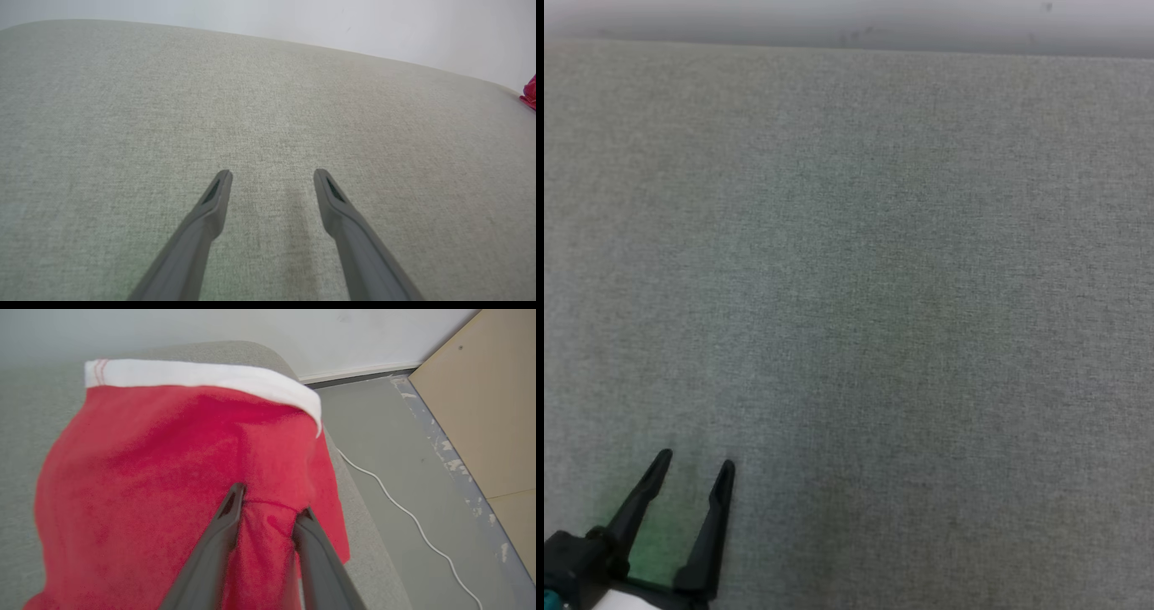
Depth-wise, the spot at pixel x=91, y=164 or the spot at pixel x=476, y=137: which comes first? spot at pixel x=91, y=164
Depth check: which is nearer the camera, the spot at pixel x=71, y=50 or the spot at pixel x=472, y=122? spot at pixel x=71, y=50
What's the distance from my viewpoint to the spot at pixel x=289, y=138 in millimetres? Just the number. 152
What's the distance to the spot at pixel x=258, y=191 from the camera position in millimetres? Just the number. 121
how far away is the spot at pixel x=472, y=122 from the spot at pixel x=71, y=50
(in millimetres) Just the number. 447
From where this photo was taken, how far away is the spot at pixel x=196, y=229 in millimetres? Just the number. 71
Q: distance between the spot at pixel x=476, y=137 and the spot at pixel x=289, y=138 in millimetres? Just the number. 213
